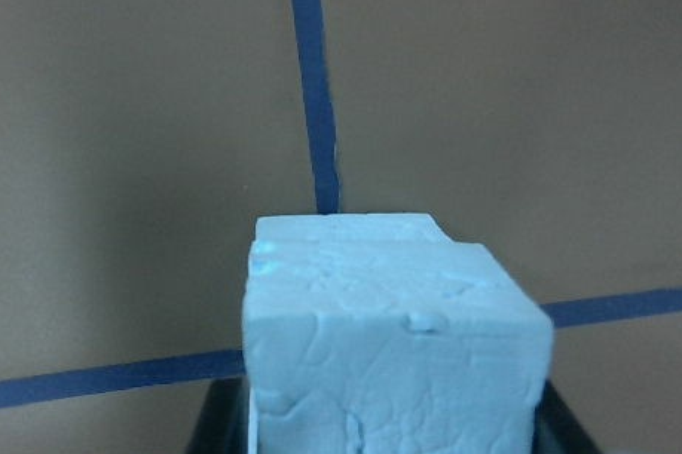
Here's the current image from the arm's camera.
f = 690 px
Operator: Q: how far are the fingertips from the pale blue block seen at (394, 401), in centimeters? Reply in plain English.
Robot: The distance from the fingertips to the pale blue block seen at (394, 401) is 1.9cm.
